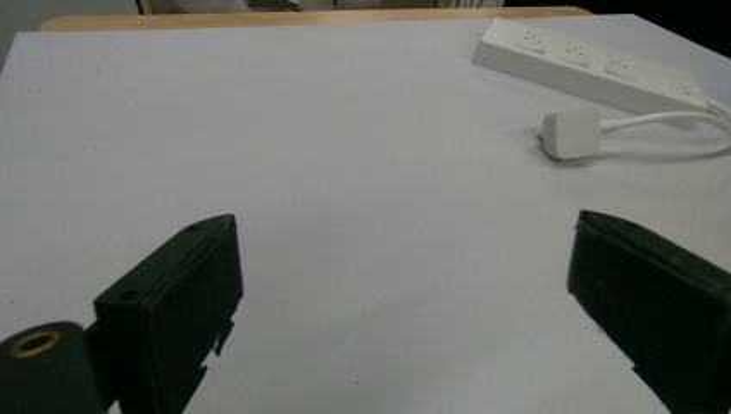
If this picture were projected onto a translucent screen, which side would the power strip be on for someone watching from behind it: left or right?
Left.
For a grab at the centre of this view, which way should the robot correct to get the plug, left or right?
Right.
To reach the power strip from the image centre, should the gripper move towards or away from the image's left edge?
Away from.
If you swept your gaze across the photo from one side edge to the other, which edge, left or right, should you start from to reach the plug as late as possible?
Left.
